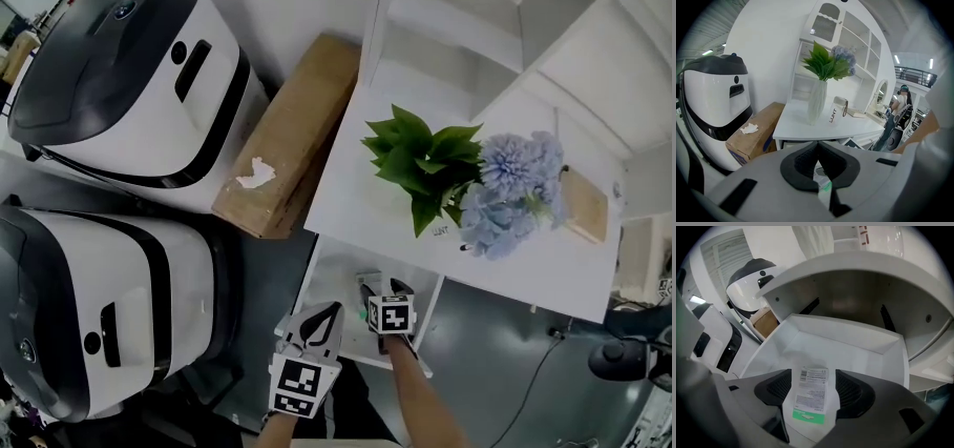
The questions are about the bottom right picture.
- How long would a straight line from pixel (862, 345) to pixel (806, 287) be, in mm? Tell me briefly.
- Best guess: 328 millimetres.
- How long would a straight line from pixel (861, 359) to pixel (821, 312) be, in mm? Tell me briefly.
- Best guess: 375 millimetres.
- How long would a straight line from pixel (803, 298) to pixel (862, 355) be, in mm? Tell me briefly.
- Best guess: 318 millimetres.
